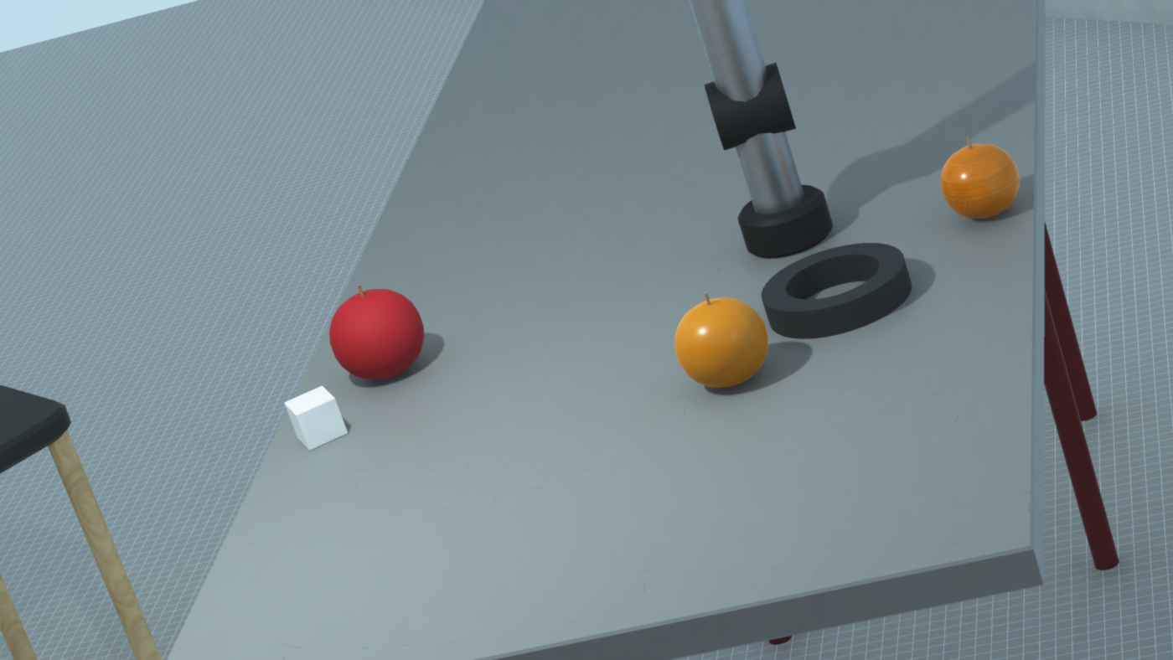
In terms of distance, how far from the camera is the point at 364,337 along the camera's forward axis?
8.499 ft

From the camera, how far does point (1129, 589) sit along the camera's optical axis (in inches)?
137.42

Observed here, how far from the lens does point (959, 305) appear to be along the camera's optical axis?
95.08 inches

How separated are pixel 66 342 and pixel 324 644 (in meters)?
3.128

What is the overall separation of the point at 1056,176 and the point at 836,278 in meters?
2.163

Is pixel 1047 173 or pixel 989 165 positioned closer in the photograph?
pixel 989 165

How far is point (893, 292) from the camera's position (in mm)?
2441

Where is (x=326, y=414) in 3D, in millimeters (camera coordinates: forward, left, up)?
(2540, 208, -67)

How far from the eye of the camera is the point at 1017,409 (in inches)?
87.62

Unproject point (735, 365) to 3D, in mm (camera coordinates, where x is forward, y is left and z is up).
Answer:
(2376, -111, -27)

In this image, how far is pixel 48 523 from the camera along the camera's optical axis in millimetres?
4596

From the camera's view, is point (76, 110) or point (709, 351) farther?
point (76, 110)

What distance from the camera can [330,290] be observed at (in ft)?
16.778

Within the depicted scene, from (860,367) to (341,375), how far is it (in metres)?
0.510

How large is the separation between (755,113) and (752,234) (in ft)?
0.349

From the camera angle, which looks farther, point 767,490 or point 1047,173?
point 1047,173

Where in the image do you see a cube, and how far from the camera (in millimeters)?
(316, 418), 2538 millimeters

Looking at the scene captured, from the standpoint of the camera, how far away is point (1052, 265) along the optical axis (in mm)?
3811
